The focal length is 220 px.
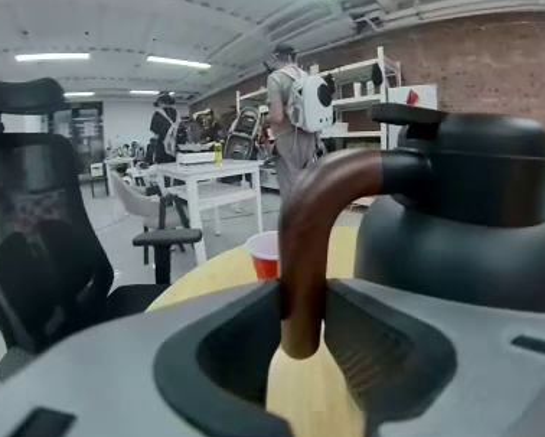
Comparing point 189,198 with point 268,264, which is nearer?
point 268,264

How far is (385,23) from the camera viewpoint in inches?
75.39

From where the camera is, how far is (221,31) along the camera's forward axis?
284.0 cm

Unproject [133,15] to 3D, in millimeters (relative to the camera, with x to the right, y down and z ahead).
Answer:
(-2122, -2718, 2031)

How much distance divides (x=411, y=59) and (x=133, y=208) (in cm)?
348.4

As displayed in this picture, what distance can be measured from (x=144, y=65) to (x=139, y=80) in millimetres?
970

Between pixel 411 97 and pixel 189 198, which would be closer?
pixel 189 198

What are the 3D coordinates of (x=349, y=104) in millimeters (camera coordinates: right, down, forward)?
(998, -1474, 2470)

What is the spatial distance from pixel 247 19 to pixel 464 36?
314.3 cm

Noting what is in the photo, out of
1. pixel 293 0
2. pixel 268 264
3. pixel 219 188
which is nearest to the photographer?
pixel 268 264

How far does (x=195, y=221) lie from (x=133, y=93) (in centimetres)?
558.4

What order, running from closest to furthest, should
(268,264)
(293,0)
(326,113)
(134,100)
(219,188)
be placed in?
(268,264) → (326,113) → (219,188) → (293,0) → (134,100)

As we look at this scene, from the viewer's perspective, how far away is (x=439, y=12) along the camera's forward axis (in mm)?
1379

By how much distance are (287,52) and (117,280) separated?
7.082 ft

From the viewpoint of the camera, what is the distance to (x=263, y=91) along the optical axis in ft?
11.108

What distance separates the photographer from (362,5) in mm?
1896

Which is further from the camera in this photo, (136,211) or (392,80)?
(392,80)

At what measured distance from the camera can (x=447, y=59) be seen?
1.729m

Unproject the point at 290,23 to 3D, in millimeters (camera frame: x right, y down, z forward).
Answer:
(188, -2791, 2379)

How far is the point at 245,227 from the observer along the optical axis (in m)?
2.437

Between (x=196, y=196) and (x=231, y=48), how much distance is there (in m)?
3.679

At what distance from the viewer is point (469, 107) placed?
1769mm

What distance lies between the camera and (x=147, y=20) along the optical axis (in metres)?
2.256
